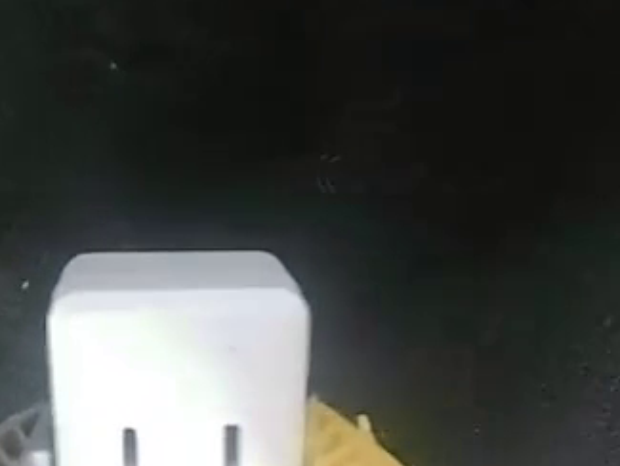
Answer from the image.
farther object (the point at (485,159) | the outlet socket at (174,432)) = point at (485,159)
the point at (550,71) camera range (centimeters) = 14.3
lens-to-point at (439,298) distance (centimeters) = 16.0
closer one (the point at (544,390), the point at (90,170)) = point at (90,170)
camera range to the point at (552,0) (centimeters) = 13.7
lens-to-point at (535,23) distance (centimeters) = 13.8
